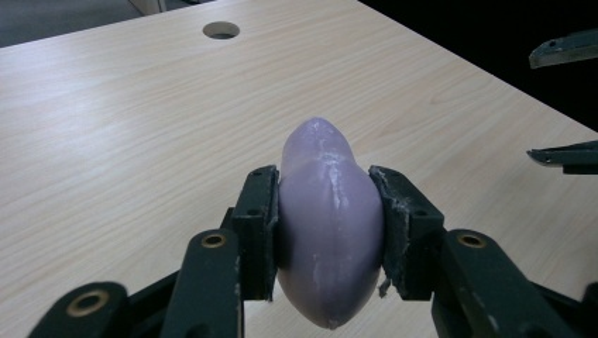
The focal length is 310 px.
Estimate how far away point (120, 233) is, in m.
0.22
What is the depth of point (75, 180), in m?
0.24
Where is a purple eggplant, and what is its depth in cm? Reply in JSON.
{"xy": [330, 228], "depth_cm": 7.4}
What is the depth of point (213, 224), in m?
0.23
